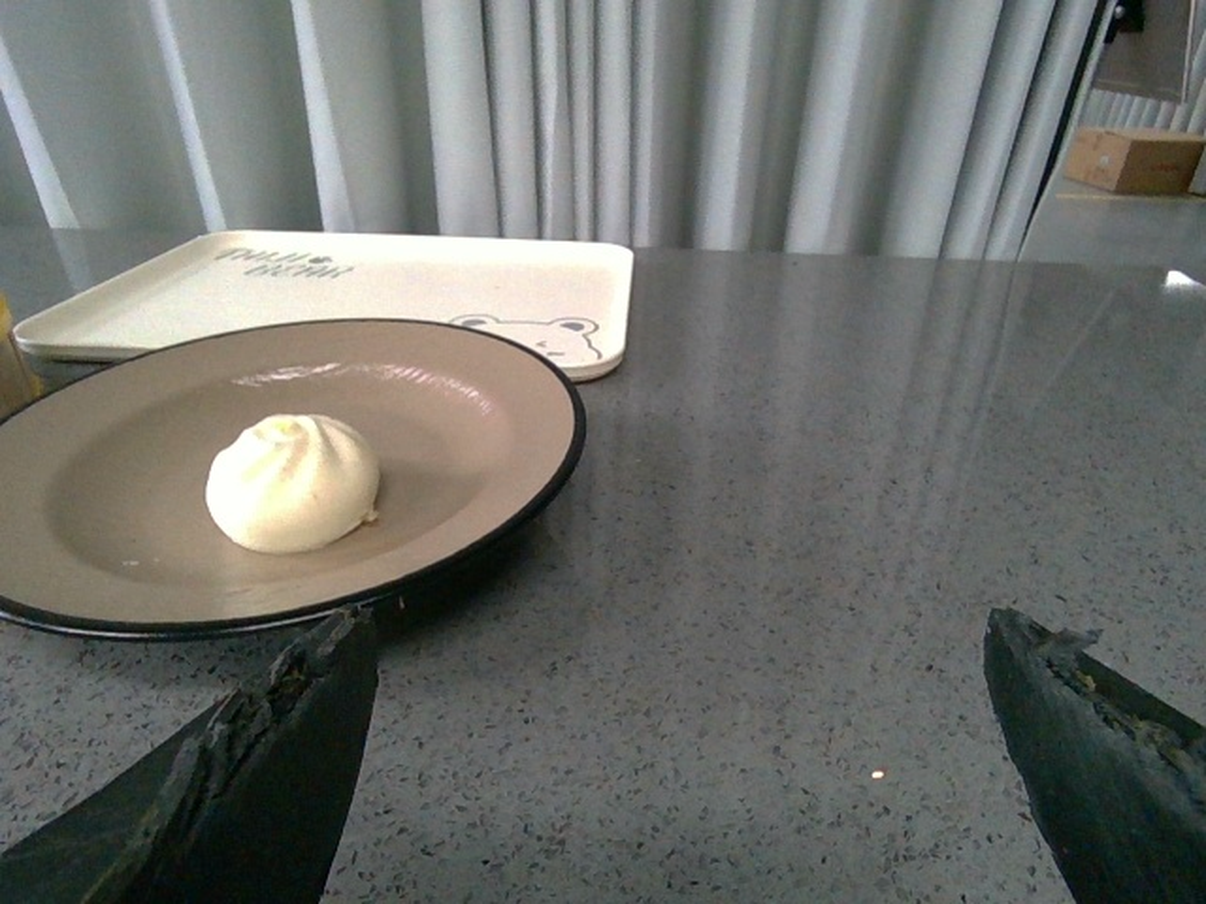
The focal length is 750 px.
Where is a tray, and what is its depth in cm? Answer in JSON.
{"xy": [551, 296], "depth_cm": 57.3}
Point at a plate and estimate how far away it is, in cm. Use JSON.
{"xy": [115, 550], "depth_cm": 25.4}
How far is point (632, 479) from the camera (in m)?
0.352
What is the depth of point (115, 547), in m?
0.257
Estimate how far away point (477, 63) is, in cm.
63.7
